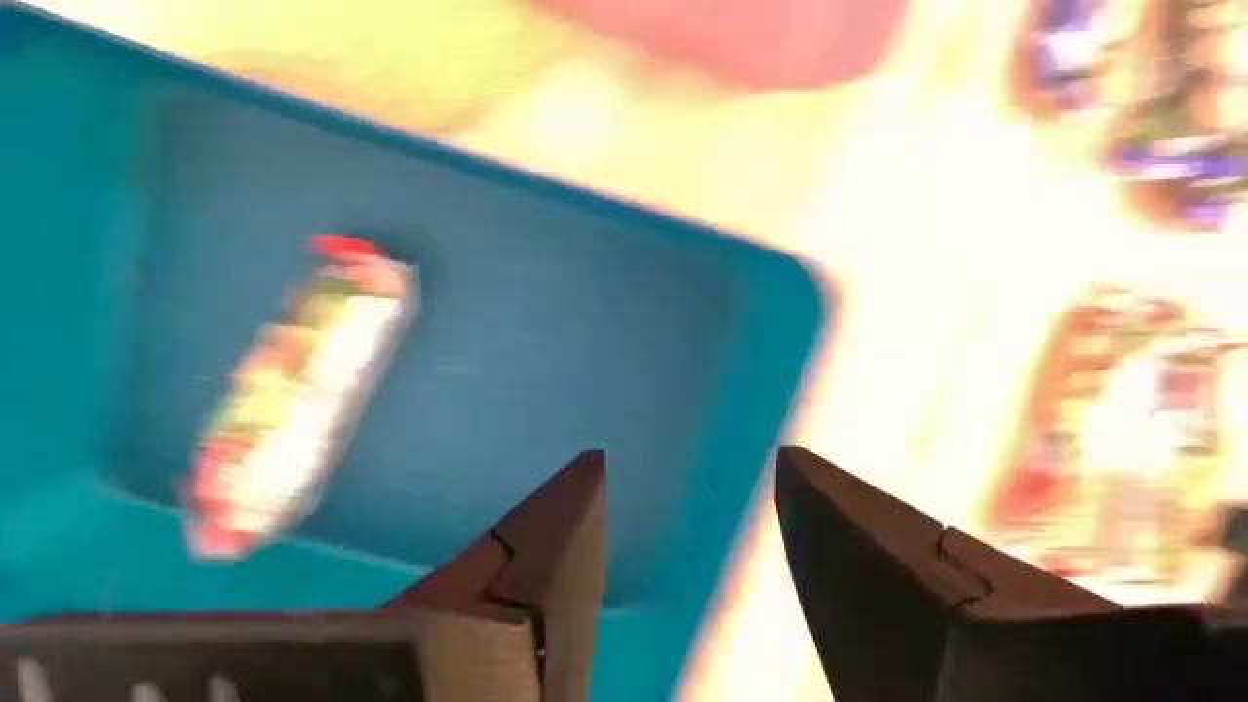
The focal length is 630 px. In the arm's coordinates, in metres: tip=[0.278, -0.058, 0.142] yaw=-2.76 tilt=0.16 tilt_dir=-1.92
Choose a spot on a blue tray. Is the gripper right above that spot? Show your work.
Blue tray: pixel (584, 293)
Where the gripper would land: (614, 322)
Gap right in the image ≈ -0.012 m
Gap up in the image ≈ 0.012 m
Image right, in the arm's axes = (cos(yaw), sin(yaw)) = (cos(-2.76), sin(-2.76)) = (-0.928, -0.372)
Image up, in the arm's axes = (-sin(yaw), cos(yaw)) = (0.372, -0.928)
Move = gap right · image right + gap up · image up = -0.012 · (-0.928, -0.372) + 0.012 · (0.372, -0.928) = (0.016, -0.007) m
New position = tip + move = (0.278, -0.058) + (0.016, -0.007) = (0.294, -0.065) m
Length of the move = √(0.016² + (-0.007)²) = 0.017 m
Lined up (within 0.02 m)? 0.017 < 0.02, so yes
